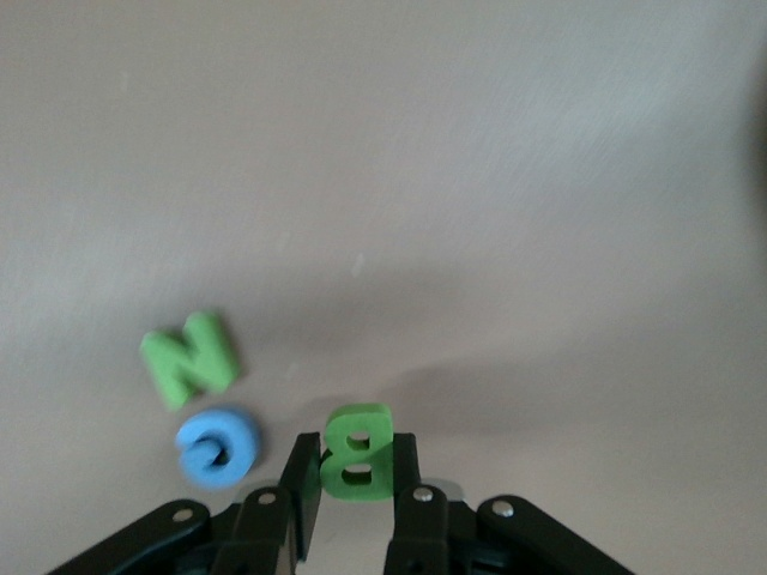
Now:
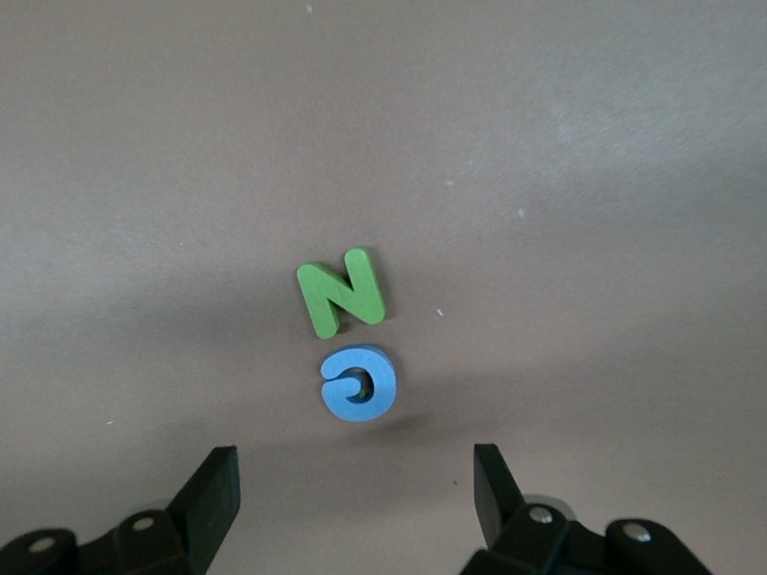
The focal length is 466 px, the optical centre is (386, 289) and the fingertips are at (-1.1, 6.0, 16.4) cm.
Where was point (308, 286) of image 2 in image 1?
[153, 358]
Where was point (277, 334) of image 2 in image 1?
[129, 407]
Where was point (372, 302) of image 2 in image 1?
[221, 366]
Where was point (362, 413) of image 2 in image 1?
[221, 480]
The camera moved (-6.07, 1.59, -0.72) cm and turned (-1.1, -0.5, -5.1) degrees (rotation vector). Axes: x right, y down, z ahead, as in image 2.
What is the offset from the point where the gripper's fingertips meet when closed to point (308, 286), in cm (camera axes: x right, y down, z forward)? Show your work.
In image 1: (153, 358)
Lens distortion: small
Corrected for the turn = (153, 358) rotated by (1.1, 0.5, 5.1) degrees = (154, 328)
Disparity in x = 154 - 308 = -154 px
Pixels from centre = 154 - 386 = -232 px
Depth = (focal length × move right - pixels from centre × move ahead) / disparity = (466 × (-6.07) - (-232) × (-0.72)) / (-154) = (-2828.62 - 167.04) / (-154) = -2995.66 / (-154) = 19.5 cm
Right of the camera = (x - centre x) × depth / focal length = (308 - 386) × 19.5 / 466 = -3.3 cm
Down from the camera = (y - centre y) × depth / focal length = (286 - 289) × 19.5 / 466 = -0.1 cm
Offset = (right, down, depth) - fingertips = (-3.3, -0.1, 19.5) - (-1.1, 6.0, 16.4) = (-2.2, -6.1, 3.1) cm
Between the fingers? no
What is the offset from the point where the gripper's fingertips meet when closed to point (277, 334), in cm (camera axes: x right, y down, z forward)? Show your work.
In image 1: (129, 407)
Lens distortion: small
Corrected for the turn = (129, 407) rotated by (1.1, 0.5, 5.1) degrees = (126, 374)
Disparity in x = 126 - 277 = -151 px
Pixels from centre = 126 - 386 = -260 px
Depth = (focal length × move right - pixels from centre × move ahead) / disparity = (466 × (-6.07) - (-260) × (-0.72)) / (-151) = (-2828.62 - 187.2) / (-151) = -3015.82 / (-151) = 20.0 cm
Right of the camera = (x - centre x) × depth / focal length = (277 - 386) × 20.0 / 466 = -4.7 cm
Down from the camera = (y - centre y) × depth / focal length = (334 - 289) × 20.0 / 466 = 1.9 cm
Offset = (right, down, depth) - fingertips = (-4.7, 1.9, 20.0) - (-1.1, 6.0, 16.4) = (-3.6, -4.1, 3.6) cm
Between the fingers? no
